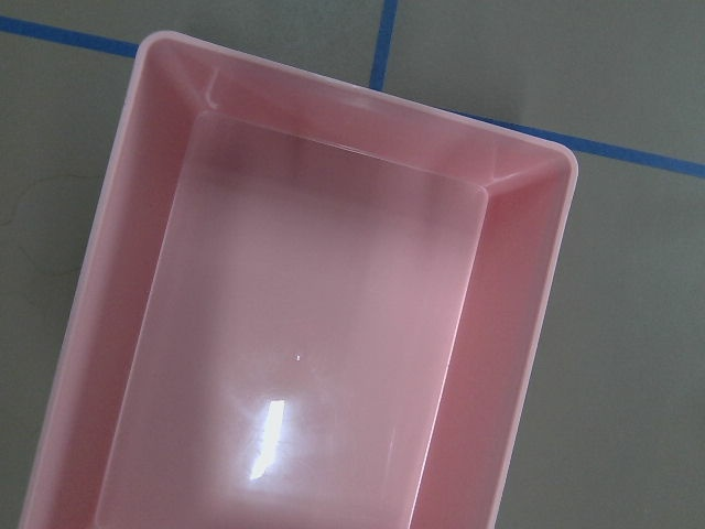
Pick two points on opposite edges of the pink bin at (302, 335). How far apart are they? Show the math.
Physical size ≈ 24.5 cm
Edge pixels: (81, 276), (525, 384)
Size in pixels = √((525 − 81)² + (384 − 276)²) = 457 px
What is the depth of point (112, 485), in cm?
35.8
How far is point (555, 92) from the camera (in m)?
0.395
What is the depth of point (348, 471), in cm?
37.8
